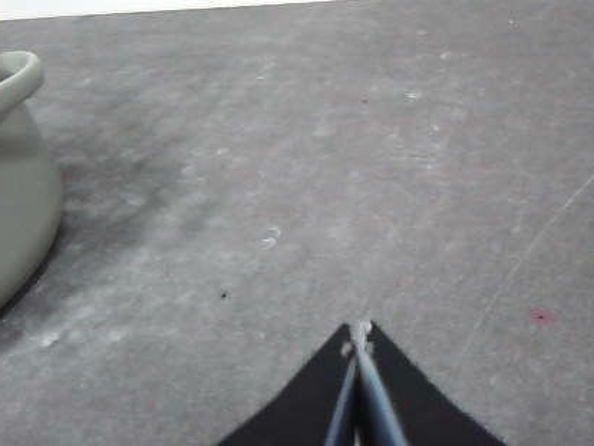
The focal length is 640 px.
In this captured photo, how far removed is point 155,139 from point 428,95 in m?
0.217

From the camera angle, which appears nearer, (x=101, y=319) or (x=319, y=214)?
(x=101, y=319)

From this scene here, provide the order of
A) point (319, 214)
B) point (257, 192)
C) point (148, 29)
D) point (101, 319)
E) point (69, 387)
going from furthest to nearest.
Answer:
point (148, 29) > point (257, 192) > point (319, 214) > point (101, 319) > point (69, 387)

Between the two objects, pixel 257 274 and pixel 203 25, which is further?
pixel 203 25

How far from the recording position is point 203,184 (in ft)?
1.464

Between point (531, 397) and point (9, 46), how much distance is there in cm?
75.1

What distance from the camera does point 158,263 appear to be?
0.377m

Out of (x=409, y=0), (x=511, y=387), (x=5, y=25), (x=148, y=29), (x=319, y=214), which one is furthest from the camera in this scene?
(x=5, y=25)

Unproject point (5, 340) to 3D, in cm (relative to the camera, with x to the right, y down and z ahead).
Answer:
(-14.6, 5.9, 34.5)

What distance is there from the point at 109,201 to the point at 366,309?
21.3 cm

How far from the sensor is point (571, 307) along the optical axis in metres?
0.289

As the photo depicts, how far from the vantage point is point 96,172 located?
1.588ft

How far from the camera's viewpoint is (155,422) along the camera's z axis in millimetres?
282

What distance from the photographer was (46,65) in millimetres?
713

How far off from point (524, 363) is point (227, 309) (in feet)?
0.485

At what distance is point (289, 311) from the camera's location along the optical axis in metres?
0.323

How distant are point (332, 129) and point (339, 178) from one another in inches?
2.85

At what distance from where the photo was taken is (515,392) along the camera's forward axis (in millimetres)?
257

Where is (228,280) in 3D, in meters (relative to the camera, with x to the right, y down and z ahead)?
(-0.036, 0.031, 0.353)

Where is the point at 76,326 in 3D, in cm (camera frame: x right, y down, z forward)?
(-11.1, 5.3, 34.4)

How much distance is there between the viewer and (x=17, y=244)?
1.127ft

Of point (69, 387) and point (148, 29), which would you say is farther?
point (148, 29)

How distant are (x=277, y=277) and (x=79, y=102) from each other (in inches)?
13.71
